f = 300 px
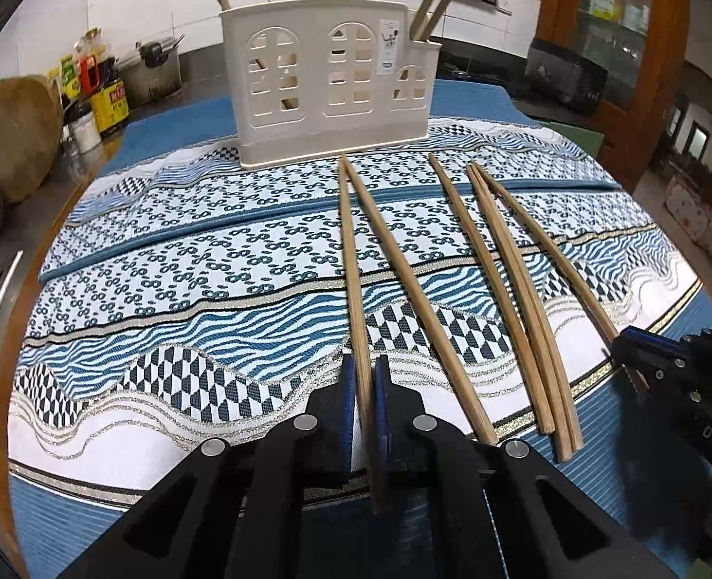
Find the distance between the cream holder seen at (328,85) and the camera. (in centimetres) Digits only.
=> 20.1
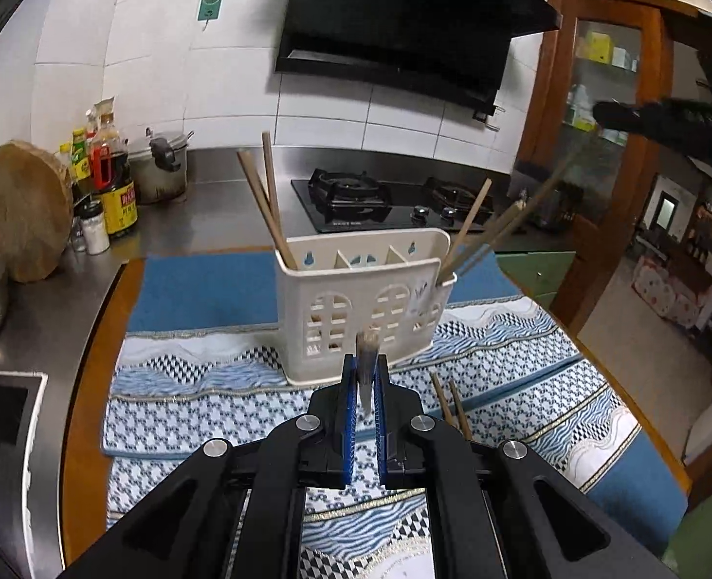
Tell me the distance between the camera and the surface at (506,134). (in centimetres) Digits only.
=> 119.5
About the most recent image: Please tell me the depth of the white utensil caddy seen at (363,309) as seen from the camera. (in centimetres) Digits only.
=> 27.4
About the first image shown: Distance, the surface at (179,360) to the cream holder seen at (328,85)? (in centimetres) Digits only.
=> 22.2
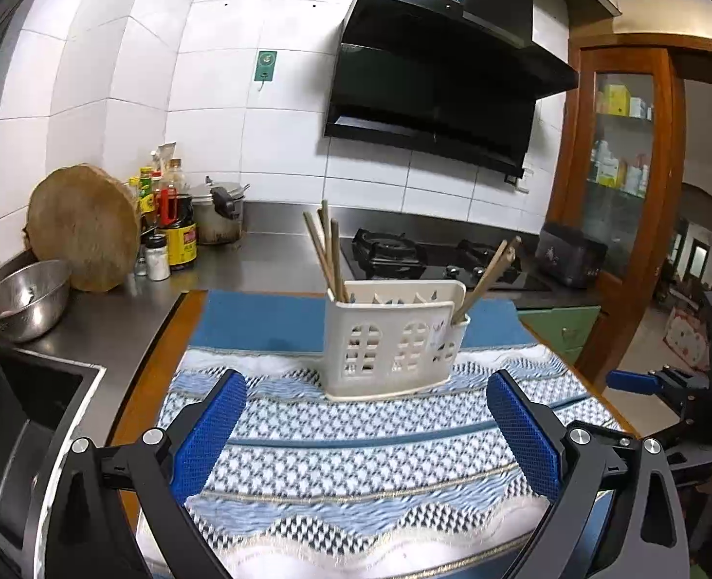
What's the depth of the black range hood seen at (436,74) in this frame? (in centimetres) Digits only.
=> 89.0
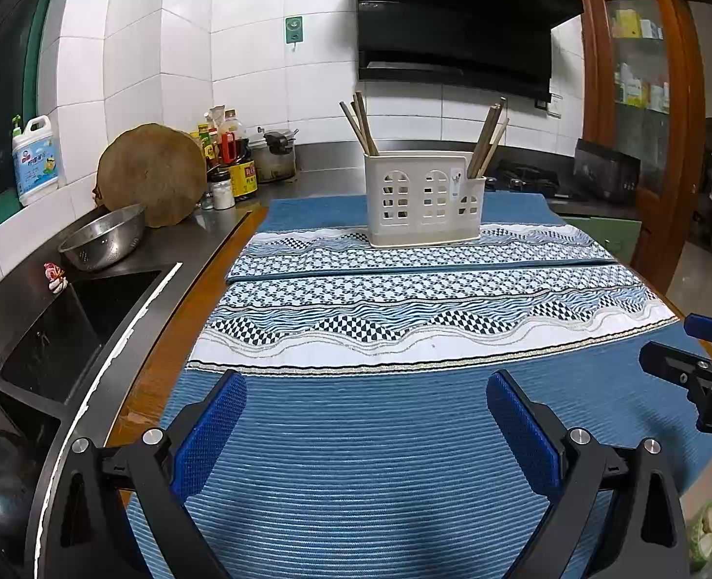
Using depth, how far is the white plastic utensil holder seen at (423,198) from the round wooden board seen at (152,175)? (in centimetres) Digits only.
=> 71.5
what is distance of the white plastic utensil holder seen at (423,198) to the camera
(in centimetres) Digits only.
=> 42.8
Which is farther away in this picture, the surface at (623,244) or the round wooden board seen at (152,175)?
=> surface at (623,244)
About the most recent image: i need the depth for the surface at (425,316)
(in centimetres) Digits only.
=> 32.3
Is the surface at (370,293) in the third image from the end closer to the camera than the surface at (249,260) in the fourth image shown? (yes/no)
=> Yes.
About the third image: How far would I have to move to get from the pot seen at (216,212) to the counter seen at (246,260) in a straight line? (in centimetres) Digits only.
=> 18.8
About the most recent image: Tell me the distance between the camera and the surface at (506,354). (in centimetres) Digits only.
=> 26.6
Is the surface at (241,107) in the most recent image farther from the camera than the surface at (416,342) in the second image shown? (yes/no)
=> Yes.
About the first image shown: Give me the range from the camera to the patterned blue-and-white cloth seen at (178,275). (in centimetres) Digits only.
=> 16.2
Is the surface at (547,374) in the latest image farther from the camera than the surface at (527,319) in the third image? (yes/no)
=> No.
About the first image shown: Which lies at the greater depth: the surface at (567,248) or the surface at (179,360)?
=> surface at (567,248)
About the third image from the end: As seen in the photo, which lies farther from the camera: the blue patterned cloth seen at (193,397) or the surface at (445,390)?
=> surface at (445,390)
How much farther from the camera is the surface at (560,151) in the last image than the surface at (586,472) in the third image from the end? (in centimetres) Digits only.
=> 94.7
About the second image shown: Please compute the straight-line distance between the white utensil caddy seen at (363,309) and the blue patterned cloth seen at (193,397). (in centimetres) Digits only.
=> 20.3
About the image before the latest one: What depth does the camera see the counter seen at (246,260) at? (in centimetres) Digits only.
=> 82.8
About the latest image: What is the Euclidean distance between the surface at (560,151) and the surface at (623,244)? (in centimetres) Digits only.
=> 61.5
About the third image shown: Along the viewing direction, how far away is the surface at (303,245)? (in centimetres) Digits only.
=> 103.0
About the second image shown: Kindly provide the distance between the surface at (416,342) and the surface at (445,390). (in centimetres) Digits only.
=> 6.8
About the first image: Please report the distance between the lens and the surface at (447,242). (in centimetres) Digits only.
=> 18.3
